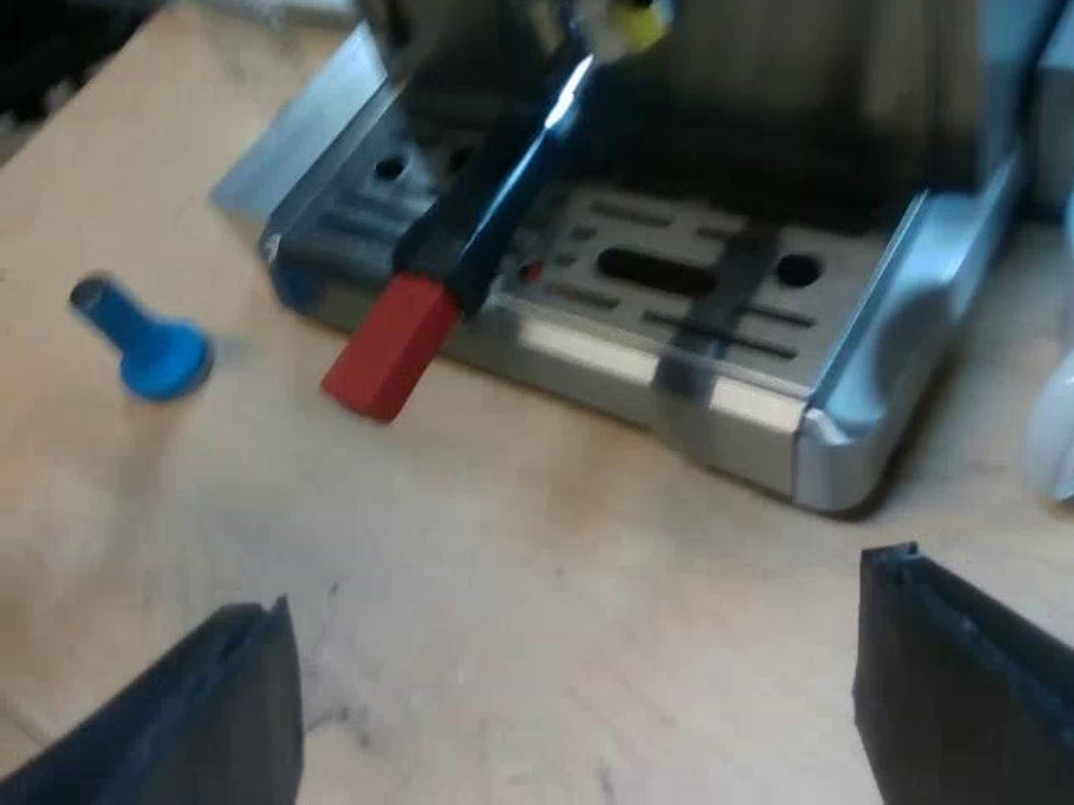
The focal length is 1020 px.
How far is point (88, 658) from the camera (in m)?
0.476
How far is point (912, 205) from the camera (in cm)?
40.5
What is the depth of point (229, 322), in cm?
57.7
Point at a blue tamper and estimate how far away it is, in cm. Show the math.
Position in the image: (146, 346)
Endpoints: (69, 304), (202, 381)
Span in the image = √((202 - 69)² + (381 - 304)²) = 154 px
Actual span ≈ 7.5 cm
Depth = focal length · actual span / span in the image = 1020 · 7.5 / 154 = 49.7 cm
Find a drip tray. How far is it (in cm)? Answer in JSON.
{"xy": [673, 319], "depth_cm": 40.9}
